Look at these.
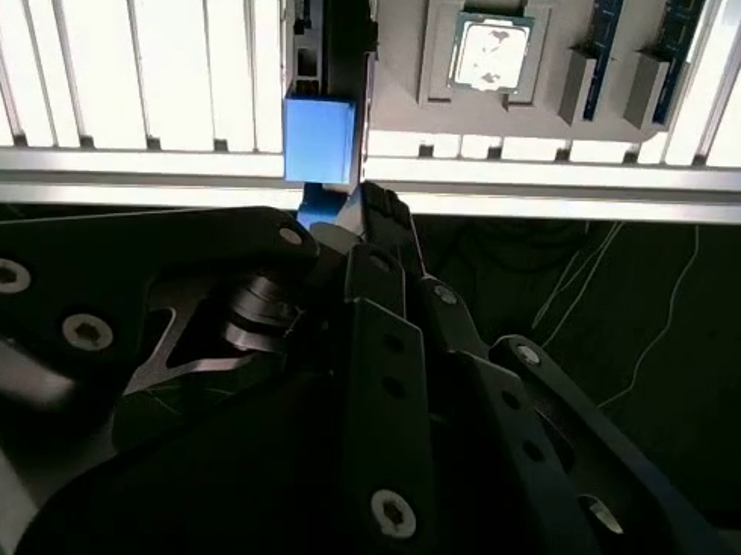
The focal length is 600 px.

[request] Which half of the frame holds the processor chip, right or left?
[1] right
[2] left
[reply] 1
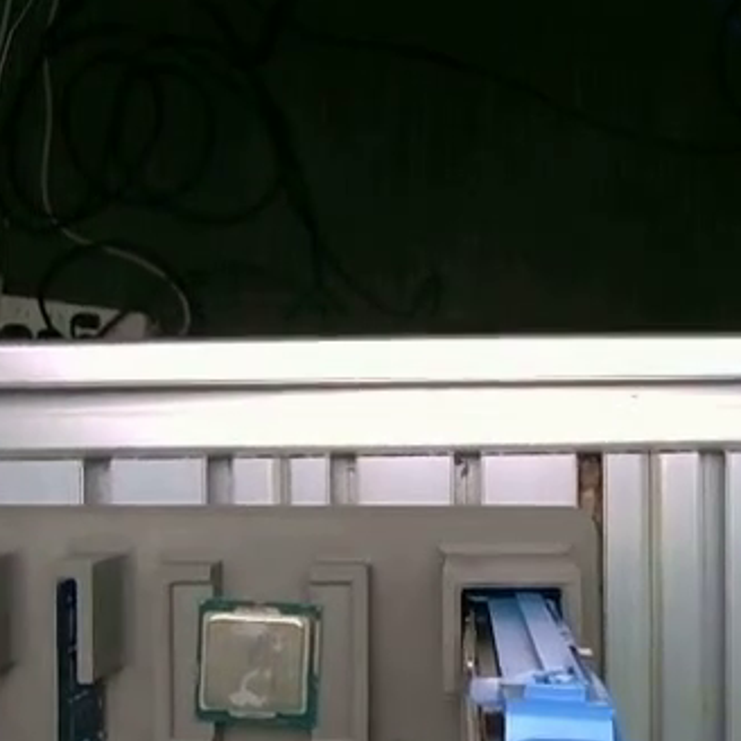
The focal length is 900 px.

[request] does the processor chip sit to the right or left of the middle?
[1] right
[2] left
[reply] 2
